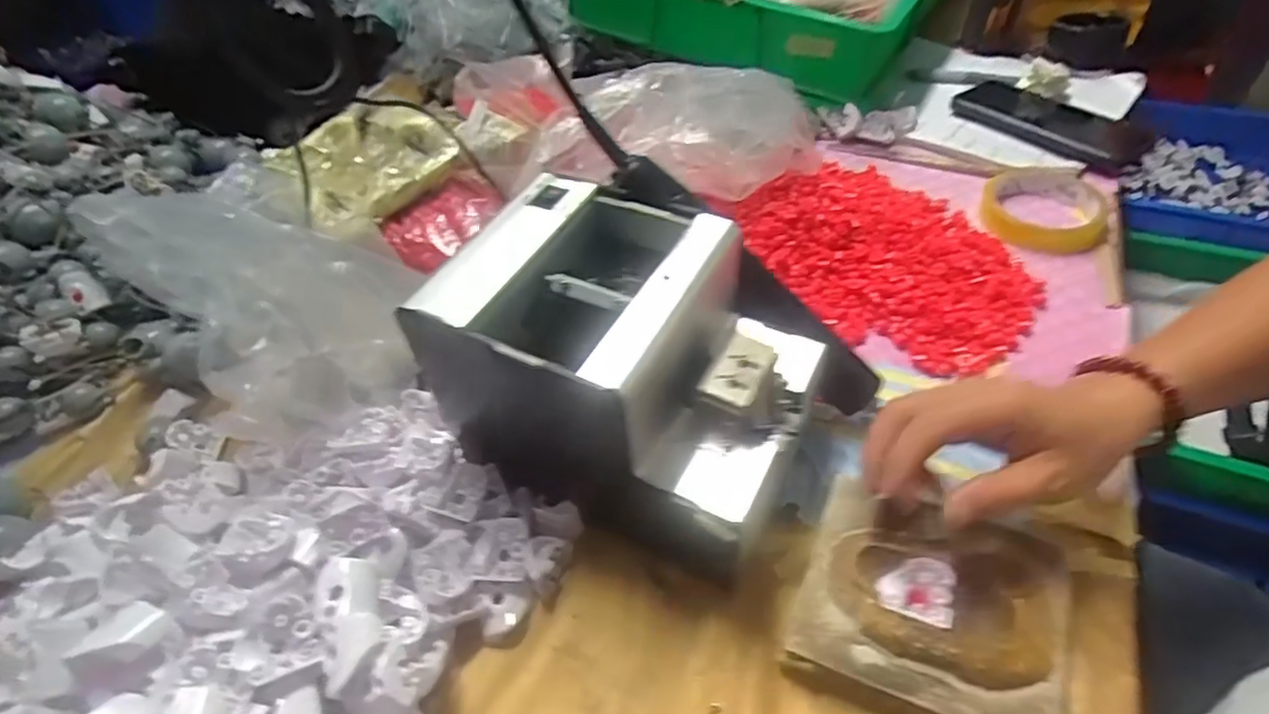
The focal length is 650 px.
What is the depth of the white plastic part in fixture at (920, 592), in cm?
31.5
